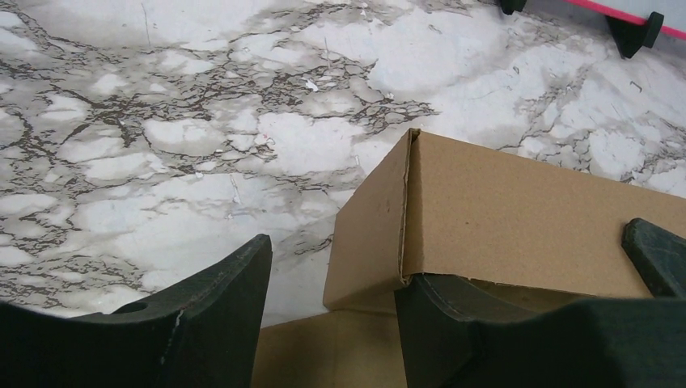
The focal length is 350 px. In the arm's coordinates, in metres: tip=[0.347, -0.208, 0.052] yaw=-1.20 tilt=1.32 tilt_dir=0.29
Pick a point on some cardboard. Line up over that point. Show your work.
Cardboard: at (465, 210)
Where the gripper would land: (309, 263)
Gap right in the image ≈ 0.029 m
Gap up in the image ≈ -0.004 m
Image right, in the arm's axes = (cos(yaw), sin(yaw)) = (cos(-1.20), sin(-1.20)) = (0.362, -0.932)
Image up, in the arm's axes = (-sin(yaw), cos(yaw)) = (0.932, 0.362)
Move = gap right * image right + gap up * image up = 0.029 * (0.362, -0.932) + (-0.004) * (0.932, 0.362) = (0.007, -0.028) m
Target = tip + move = (0.347, -0.208) + (0.007, -0.028) = (0.354, -0.236) m
Length of the move = sqrt(0.007^2 + (-0.028)^2) = 0.029 m
Lined up before moving (within 0.02 m)? 0.029 >= 0.02, so no
